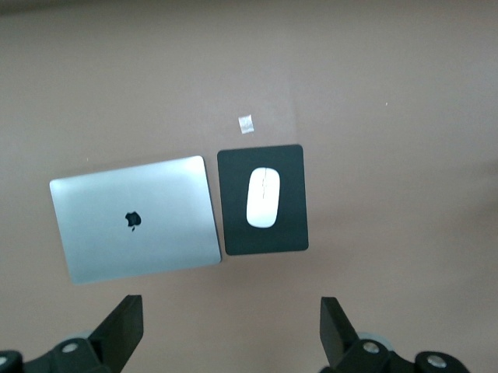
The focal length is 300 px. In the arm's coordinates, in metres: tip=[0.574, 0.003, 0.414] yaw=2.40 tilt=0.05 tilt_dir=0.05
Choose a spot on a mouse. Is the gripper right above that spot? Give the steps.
Mouse: pixel (264, 196)
Where the gripper would land: (253, 196)
Gap right in the picture ≈ 0.020 m
Gap up in the picture ≈ -0.002 m
Picture right, in the arm's axes = (cos(yaw), sin(yaw)) = (cos(2.40), sin(2.40)) = (-0.737, 0.675)
Picture up, in the arm's axes = (-sin(yaw), cos(yaw)) = (-0.675, -0.737)
Move = gap right × picture right + gap up × picture up = 0.020 × (-0.737, 0.675) + (-0.002) × (-0.675, -0.737) = (-0.013, 0.015) m
Goal = tip + move = (0.574, 0.003) + (-0.013, 0.015) = (0.561, 0.018) m
Length of the move = √((-0.013)² + 0.015²) = 0.01985 m
Lined up (within 0.02 m)? 0.01985 < 0.02, so yes
